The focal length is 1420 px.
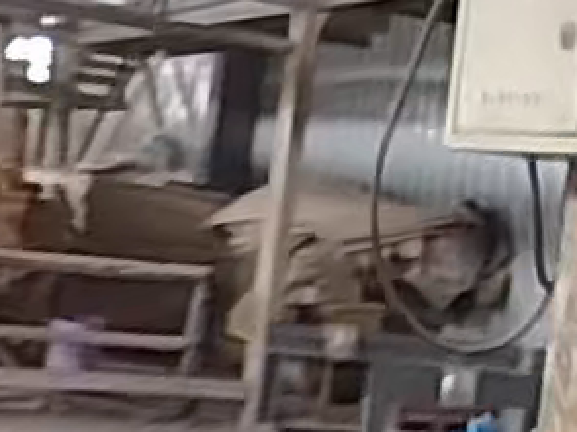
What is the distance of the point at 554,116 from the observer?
176.0 cm

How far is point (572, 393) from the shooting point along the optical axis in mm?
1945

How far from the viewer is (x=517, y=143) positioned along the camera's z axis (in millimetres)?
1862

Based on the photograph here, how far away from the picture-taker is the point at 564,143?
1747 mm

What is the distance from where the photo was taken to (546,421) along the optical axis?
200.7 cm

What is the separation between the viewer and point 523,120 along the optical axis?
1828 millimetres

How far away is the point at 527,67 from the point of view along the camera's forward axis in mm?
1832

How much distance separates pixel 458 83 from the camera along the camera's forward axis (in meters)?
2.000
